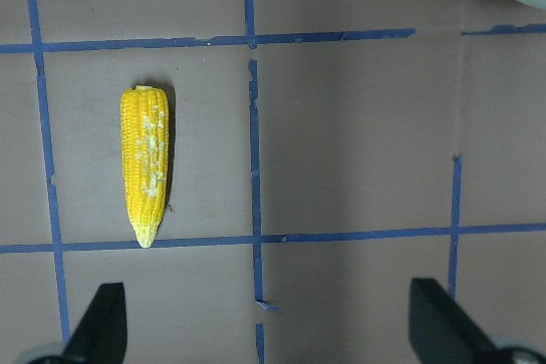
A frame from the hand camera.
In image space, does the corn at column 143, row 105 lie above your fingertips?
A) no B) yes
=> B)
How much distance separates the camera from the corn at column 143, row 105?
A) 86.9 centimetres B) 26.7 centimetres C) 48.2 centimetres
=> C)
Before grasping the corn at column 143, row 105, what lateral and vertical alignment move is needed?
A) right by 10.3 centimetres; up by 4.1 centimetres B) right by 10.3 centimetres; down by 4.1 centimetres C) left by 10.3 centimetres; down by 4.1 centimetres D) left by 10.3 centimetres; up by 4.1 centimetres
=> D)
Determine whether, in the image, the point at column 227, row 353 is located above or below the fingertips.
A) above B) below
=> B)
